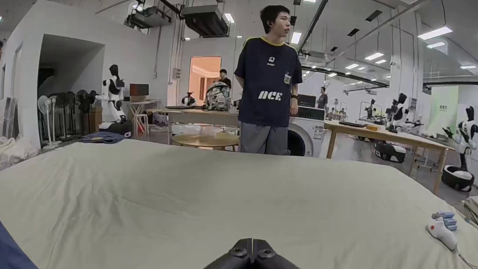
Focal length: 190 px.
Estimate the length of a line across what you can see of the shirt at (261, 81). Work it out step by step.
Actual size ≈ 41.7 cm
Edge pixels: (235, 75), (291, 90)
Size in the image = sqrt((291 - 235)^2 + (90 - 75)^2) = 58 px
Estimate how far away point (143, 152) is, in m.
0.826
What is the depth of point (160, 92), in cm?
547.6
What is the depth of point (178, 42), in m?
5.370
